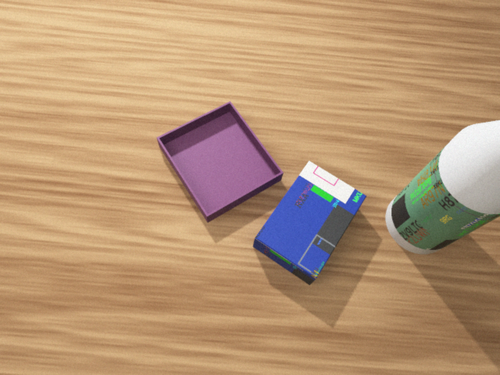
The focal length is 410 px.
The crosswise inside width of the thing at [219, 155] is 8.0cm.
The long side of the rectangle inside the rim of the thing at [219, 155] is 9.2cm.
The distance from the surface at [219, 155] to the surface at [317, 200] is 11.0cm.
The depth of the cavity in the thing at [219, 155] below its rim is 1.5cm.
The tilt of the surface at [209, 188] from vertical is 90°.
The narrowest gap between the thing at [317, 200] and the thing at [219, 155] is 1.5cm.
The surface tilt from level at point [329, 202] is 0°.
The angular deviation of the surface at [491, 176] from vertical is 27°.
